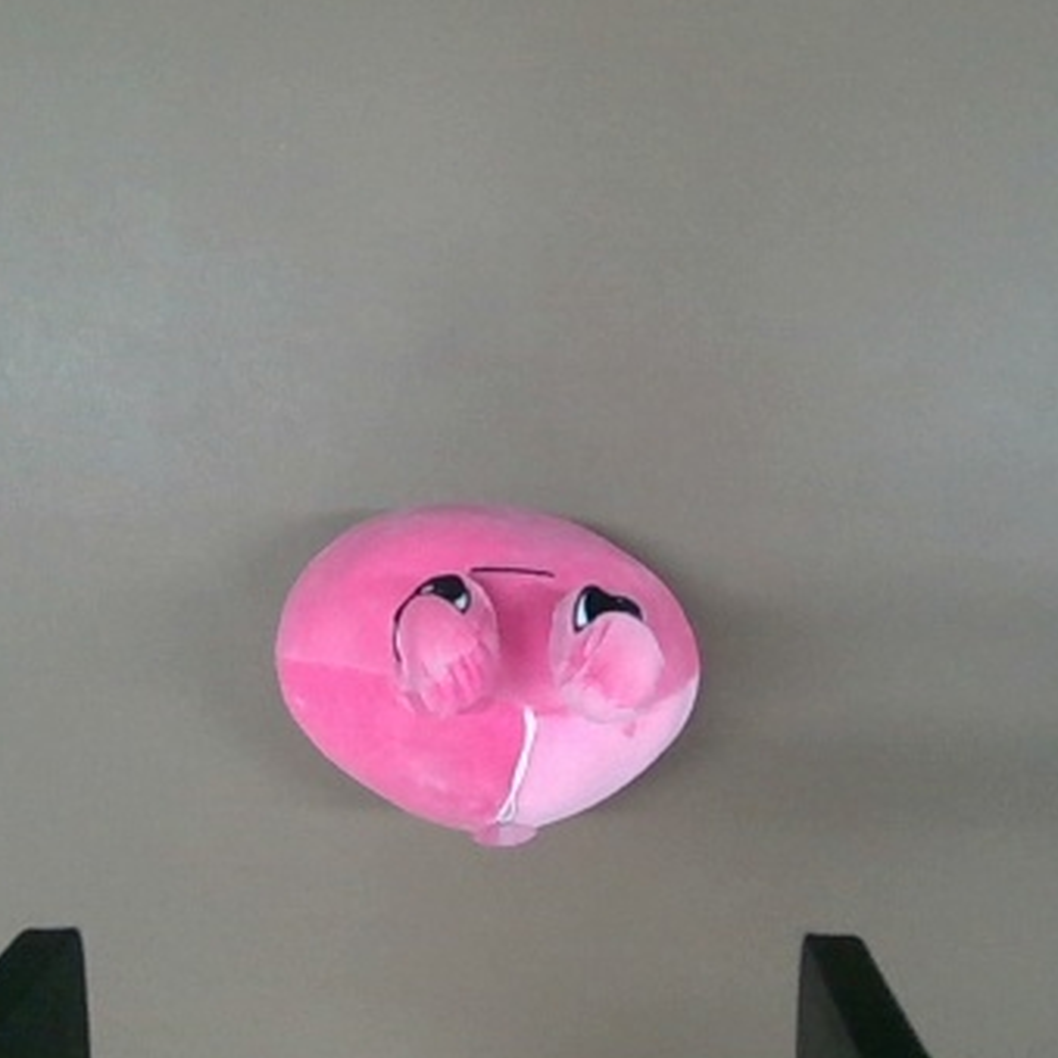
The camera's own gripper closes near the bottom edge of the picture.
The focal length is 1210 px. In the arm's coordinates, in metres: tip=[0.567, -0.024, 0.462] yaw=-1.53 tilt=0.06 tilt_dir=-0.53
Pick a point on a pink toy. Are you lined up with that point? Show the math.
Pink toy: at (485, 660)
Where the gripper would land: (466, 691)
Error right in the image ≈ 0.006 m
Error up in the image ≈ 0.012 m
Image right, in the arm's axes = (cos(yaw), sin(yaw)) = (cos(-1.53), sin(-1.53)) = (0.041, -0.999)
Image up, in the arm's axes = (-sin(yaw), cos(yaw)) = (0.999, 0.041)
Move = error right * image right + error up * image up = 0.006 * (0.041, -0.999) + 0.012 * (0.999, 0.041) = (0.012, -0.006) m
Target = tip + move = (0.567, -0.024) + (0.012, -0.006) = (0.579, -0.030) m
Distance to move = sqrt(0.012^2 + (-0.006)^2) = 0.013 m
Lined up (within 0.02 m)? 0.013 < 0.02, so yes
